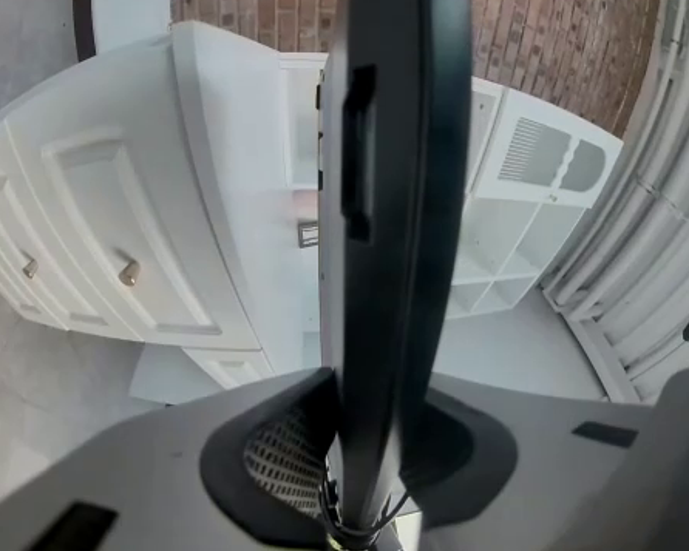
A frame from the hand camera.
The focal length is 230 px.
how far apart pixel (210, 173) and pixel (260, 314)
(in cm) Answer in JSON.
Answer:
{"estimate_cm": 20.7}
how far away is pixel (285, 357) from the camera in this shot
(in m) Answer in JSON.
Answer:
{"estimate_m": 0.532}
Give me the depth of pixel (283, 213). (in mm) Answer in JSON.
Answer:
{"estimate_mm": 500}
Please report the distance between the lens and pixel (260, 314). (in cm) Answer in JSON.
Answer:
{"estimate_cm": 31.5}
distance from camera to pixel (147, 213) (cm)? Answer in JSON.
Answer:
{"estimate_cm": 16.5}
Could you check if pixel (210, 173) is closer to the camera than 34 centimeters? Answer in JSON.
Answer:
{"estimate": true}
